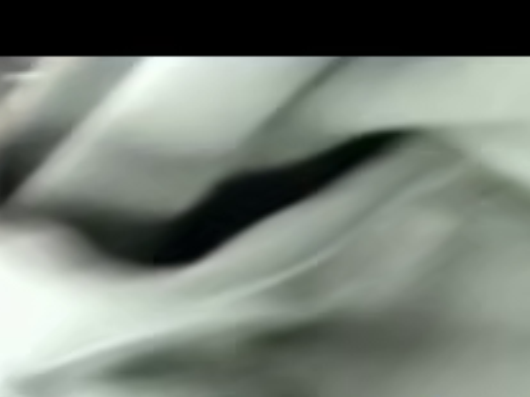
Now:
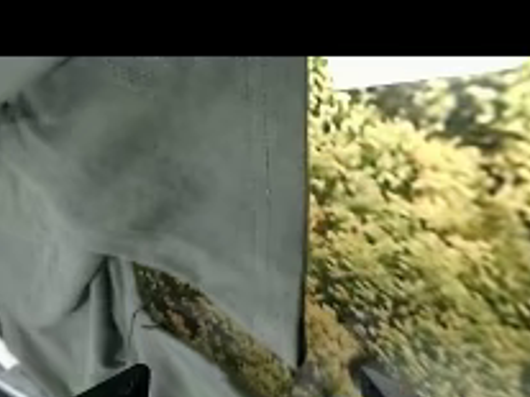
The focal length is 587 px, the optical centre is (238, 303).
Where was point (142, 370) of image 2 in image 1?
on the gripper
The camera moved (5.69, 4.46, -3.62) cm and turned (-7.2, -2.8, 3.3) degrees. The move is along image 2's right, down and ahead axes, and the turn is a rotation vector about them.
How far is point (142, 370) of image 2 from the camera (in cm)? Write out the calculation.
In image 1: it moves with the camera, so can't triangulate
Depth by eye ≈ 19.1 cm
